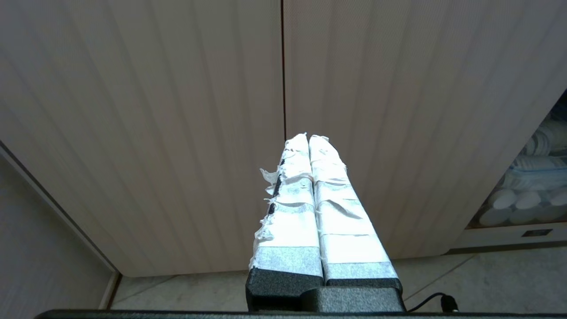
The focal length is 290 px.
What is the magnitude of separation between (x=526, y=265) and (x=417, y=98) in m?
0.743

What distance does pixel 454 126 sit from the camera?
460mm

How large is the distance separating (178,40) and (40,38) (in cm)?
15.5

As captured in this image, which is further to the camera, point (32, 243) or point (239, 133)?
point (32, 243)

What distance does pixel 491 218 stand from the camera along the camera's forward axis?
2.582ft

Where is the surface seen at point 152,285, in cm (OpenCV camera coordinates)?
(-36.4, 33.8, 79.7)

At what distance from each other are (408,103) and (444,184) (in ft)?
0.765

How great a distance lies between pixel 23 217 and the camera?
55.7 centimetres

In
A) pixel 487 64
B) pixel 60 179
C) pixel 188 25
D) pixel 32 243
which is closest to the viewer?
pixel 188 25

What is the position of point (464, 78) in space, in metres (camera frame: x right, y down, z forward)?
(0.250, -0.118, 0.400)

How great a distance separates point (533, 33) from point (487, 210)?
549 mm

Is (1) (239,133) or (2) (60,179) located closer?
(1) (239,133)

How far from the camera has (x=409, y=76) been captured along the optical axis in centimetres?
39.2

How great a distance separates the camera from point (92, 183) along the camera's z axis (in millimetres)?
503

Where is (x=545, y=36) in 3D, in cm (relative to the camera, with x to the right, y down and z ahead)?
(33.1, -16.0, 36.5)

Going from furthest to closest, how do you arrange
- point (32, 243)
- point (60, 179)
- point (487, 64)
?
point (32, 243) → point (60, 179) → point (487, 64)

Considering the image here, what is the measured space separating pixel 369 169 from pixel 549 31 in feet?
0.969

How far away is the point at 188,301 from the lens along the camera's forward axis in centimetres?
77.1

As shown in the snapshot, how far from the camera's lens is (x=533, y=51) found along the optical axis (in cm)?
37.8

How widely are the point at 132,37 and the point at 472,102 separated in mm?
470

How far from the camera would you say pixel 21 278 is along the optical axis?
1.811ft

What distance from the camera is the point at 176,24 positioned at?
12.78 inches

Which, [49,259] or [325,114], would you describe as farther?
[49,259]
